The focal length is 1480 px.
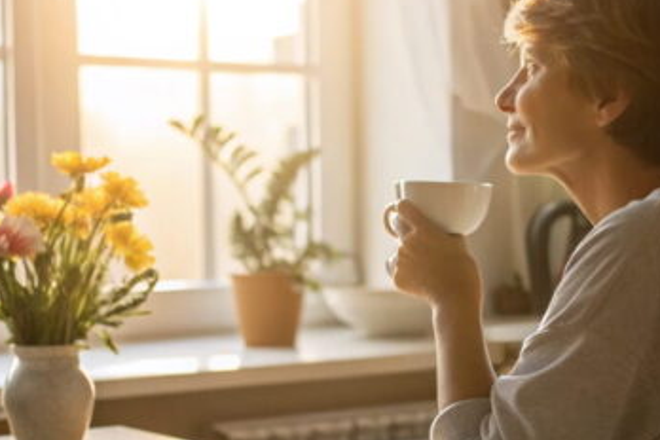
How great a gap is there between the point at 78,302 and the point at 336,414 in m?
1.19

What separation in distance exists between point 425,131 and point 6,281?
68.4 inches

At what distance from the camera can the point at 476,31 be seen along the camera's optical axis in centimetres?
350

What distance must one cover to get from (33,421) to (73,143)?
1.29 metres

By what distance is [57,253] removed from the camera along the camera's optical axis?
2.13 meters

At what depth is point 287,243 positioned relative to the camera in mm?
3464

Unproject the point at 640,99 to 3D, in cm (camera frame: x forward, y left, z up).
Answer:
(159, -33, 13)

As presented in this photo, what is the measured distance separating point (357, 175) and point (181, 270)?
0.58 m

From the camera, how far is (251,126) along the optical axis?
3.62 m

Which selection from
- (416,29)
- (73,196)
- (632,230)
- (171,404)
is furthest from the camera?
(416,29)

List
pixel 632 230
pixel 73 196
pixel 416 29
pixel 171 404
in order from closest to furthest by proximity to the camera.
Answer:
pixel 632 230
pixel 73 196
pixel 171 404
pixel 416 29

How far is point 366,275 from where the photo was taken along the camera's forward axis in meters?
3.79

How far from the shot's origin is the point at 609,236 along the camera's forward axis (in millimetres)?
1469

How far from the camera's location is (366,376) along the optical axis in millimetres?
3329

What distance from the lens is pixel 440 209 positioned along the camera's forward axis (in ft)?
5.64

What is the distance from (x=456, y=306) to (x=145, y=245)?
582mm

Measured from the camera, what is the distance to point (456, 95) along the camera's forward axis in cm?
354

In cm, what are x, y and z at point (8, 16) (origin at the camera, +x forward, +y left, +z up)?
(322, 70, 44)

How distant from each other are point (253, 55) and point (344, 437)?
1.00 metres

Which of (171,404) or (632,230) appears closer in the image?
(632,230)

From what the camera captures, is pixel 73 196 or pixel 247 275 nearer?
pixel 73 196

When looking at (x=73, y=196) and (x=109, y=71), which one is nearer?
(x=73, y=196)

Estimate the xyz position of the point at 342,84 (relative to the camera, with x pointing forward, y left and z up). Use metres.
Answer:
(3.77, -0.03, 0.34)
